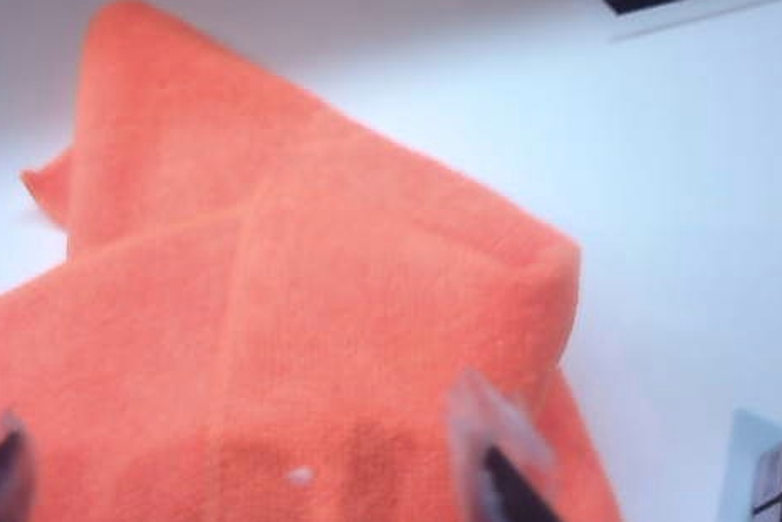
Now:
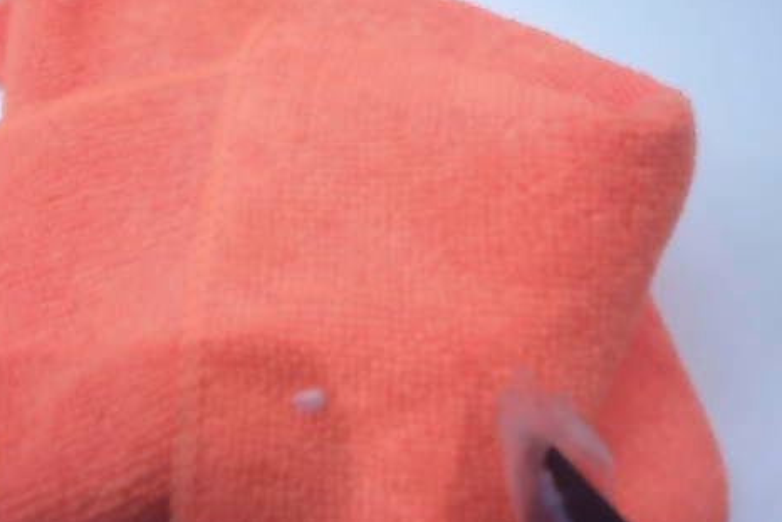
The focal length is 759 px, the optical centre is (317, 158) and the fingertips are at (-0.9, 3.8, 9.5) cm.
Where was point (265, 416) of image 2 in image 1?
[268, 488]
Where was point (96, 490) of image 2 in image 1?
out of view
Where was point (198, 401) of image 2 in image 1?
[220, 478]
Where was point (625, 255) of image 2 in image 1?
[521, 370]
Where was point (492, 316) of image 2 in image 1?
[428, 413]
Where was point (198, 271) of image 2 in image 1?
[219, 380]
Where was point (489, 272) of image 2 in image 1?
[426, 382]
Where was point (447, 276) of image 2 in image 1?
[397, 384]
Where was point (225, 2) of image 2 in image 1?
[237, 157]
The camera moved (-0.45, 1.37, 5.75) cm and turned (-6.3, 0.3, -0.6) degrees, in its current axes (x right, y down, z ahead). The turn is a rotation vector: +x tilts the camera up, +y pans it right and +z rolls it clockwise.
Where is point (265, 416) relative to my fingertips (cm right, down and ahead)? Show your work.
Match in image 1: (268, 488)
Lens distortion: small
Corrected for the turn = (268, 488) rotated by (6.3, -0.3, 0.6) degrees = (263, 393)
Disparity in y = 393 - 416 = -23 px
Pixels from centre = 393 - 158 = 235 px
Depth = (focal length * move down - pixels from centre * move ahead) / disparity = (759 * 1.37 - 235 * 5.75) / (-23) = (1039.83 - 1351.25) / (-23) = -311.42 / (-23) = 13.5 cm
Right of the camera = (x - centre x) * depth / focal length = (265 - 317) * 13.5 / 759 = -0.9 cm
Down from the camera = (y - centre y) * depth / focal length = (416 - 158) * 13.5 / 759 = 4.6 cm
From the fingertips = (right, down, depth) - fingertips = (-0.9, 4.6, 13.5) - (-0.9, 3.8, 9.5) = (0.0, 0.8, 4.0) cm
Between the fingers? no
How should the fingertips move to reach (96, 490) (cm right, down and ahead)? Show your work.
Match in image 1: out of view, so can't triangulate
Depth by eye ~ 12.9 cm
Right of the camera = (x - centre x) * depth / focal length = (96 - 317) * 12.9 / 759 = -3.8 cm
Down from the camera = (y - centre y) * depth / focal length = (490 - 158) * 12.9 / 759 = 5.6 cm
From the fingertips = (right, down, depth) - fingertips = (-3.8, 5.6, 12.9) - (-0.9, 3.8, 9.5) = (-2.9, 1.8, 3.4) cm
Between the fingers? no
